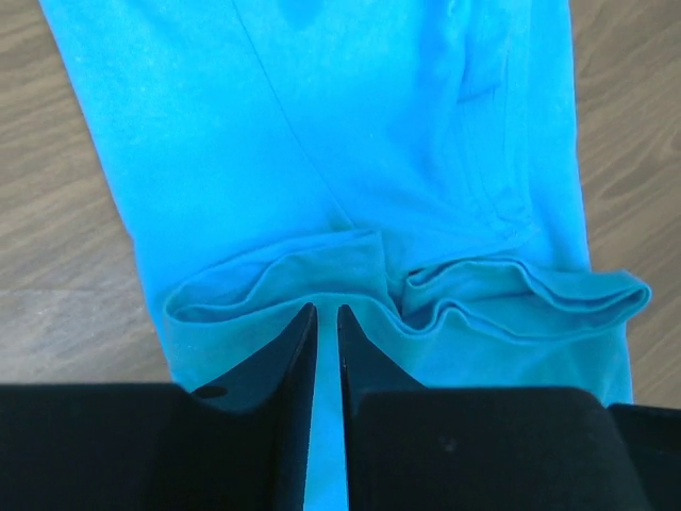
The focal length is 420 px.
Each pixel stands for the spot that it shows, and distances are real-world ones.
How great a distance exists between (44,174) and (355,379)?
0.147 meters

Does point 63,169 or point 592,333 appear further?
point 592,333

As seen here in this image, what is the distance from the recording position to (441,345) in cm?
18.9

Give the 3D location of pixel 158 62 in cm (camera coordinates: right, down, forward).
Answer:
(-7.1, -7.6, 15.7)

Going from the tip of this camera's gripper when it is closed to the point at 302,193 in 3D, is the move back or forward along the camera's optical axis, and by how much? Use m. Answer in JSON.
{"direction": "forward", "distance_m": 0.024}

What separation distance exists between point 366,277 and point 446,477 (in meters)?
0.140

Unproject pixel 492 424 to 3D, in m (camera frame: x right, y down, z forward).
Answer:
(0.011, 0.012, 0.032)

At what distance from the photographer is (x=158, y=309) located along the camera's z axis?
16.1cm

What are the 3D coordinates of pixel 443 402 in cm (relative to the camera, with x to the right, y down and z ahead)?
(0.8, 1.1, 3.3)

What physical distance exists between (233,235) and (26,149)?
81 millimetres

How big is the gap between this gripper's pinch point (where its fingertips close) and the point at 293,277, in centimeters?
2.4

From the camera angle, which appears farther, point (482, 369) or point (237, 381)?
point (482, 369)

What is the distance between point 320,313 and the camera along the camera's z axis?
0.167m

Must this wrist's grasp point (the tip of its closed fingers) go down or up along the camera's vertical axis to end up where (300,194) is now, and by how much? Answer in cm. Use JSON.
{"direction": "up", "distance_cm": 4.6}

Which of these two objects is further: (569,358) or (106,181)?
(569,358)

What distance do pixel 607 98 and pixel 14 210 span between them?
11.04 inches

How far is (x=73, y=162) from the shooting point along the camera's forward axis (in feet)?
0.513

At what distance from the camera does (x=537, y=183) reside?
0.664 feet

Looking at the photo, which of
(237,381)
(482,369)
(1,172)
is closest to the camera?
(237,381)

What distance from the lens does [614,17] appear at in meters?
0.219

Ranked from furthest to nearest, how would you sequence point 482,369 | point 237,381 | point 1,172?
point 482,369 > point 1,172 > point 237,381

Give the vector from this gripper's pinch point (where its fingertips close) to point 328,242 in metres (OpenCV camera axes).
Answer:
(0.000, -0.026, 0.020)

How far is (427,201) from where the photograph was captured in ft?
0.589

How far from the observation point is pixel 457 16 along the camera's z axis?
0.596 ft

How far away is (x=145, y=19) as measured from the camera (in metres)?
0.155

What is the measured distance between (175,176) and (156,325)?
2.31 inches

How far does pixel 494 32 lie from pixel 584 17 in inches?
2.72
